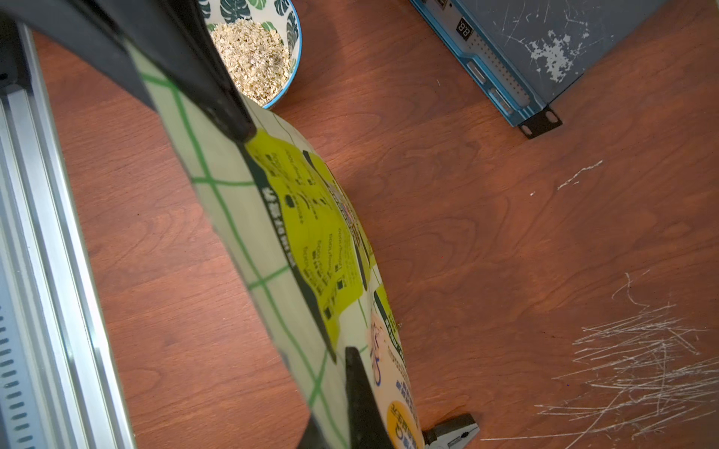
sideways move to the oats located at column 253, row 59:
left by 9.2 centimetres
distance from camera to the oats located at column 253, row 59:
24.0 centimetres
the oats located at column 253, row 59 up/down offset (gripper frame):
up by 10.9 centimetres
